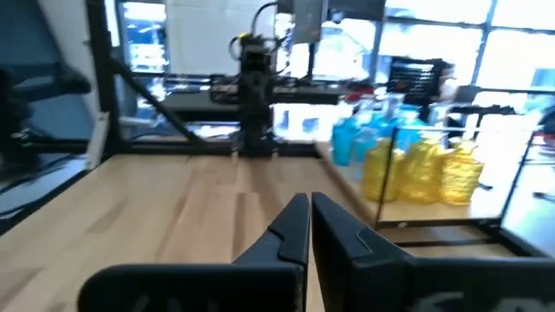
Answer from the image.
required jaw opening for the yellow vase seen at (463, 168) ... 6 cm
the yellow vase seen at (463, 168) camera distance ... 44 cm
